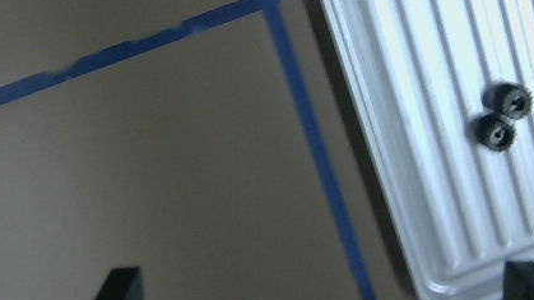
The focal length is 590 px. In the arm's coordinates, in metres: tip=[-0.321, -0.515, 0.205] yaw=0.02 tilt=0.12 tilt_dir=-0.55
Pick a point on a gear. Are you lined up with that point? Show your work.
Gear: pixel (497, 132)
Going straight down, the gripper lands at: (263, 105)
Offset right in the image ≈ 0.145 m
Offset up in the image ≈ -0.023 m
Image right, in the arm's axes = (cos(yaw), sin(yaw)) = (cos(0.02), sin(0.02)) = (1.000, 0.020)
Image up, in the arm's axes = (-sin(yaw), cos(yaw)) = (-0.020, 1.000)
Move = offset right × image right + offset up × image up = 0.145 × (1.000, 0.020) + (-0.023) × (-0.020, 1.000) = (0.145, -0.020) m
Goal = tip + move = (-0.321, -0.515) + (0.145, -0.020) = (-0.176, -0.535) m
Distance to move = √(0.145² + (-0.020)²) = 0.146 m
Lined up (within 0.02 m)? 0.146 ≥ 0.02, so no
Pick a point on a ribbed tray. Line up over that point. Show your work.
Ribbed tray: pixel (399, 12)
Going straight down, the gripper lands at: (263, 105)
Offset right in the image ≈ 0.081 m
Offset up in the image ≈ 0.054 m
Image right, in the arm's axes = (cos(yaw), sin(yaw)) = (cos(0.02), sin(0.02)) = (1.000, 0.020)
Image up, in the arm's axes = (-sin(yaw), cos(yaw)) = (-0.020, 1.000)
Move = offset right × image right + offset up × image up = 0.081 × (1.000, 0.020) + 0.054 × (-0.020, 1.000) = (0.080, 0.056) m
Goal = tip + move = (-0.321, -0.515) + (0.080, 0.056) = (-0.241, -0.459) m
Distance to move = √(0.080² + 0.056²) = 0.098 m
Lined up to begin with (within 0.02 m)? 0.098 ≥ 0.02, so no
